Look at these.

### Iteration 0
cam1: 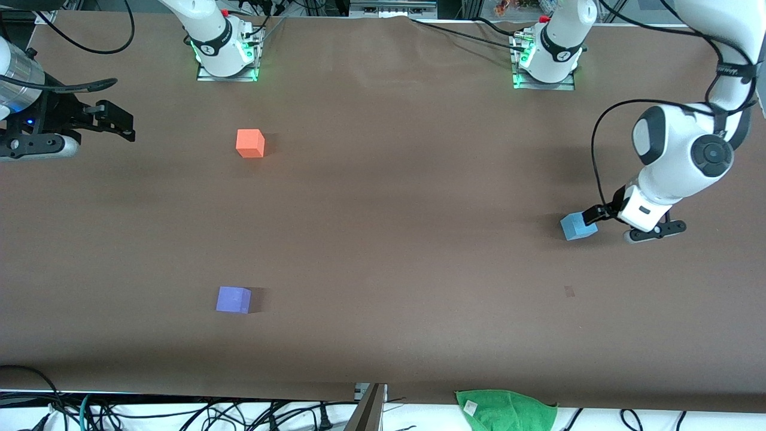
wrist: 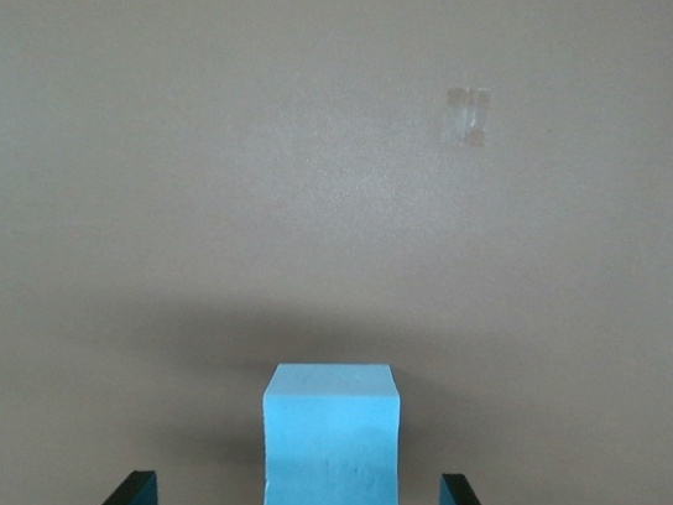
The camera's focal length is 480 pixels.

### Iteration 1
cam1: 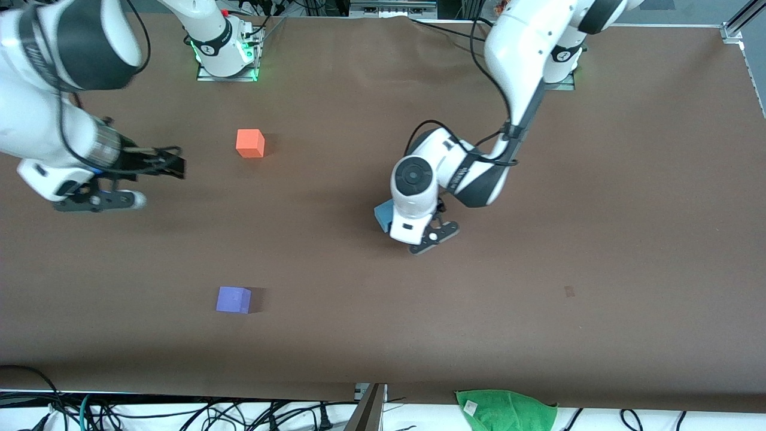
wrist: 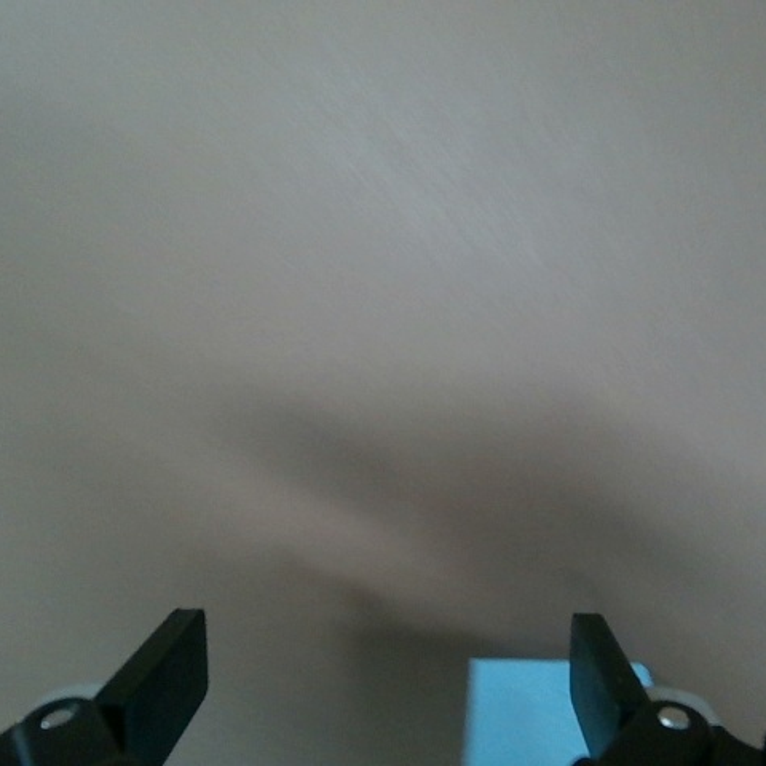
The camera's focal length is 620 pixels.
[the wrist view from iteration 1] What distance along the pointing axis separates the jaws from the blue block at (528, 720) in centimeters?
4.1 cm
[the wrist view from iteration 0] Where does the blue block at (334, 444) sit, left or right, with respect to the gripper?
Right
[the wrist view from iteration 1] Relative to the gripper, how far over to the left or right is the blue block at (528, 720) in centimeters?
4.4 cm to the right
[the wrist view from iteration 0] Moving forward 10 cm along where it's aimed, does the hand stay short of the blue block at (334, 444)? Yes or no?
No
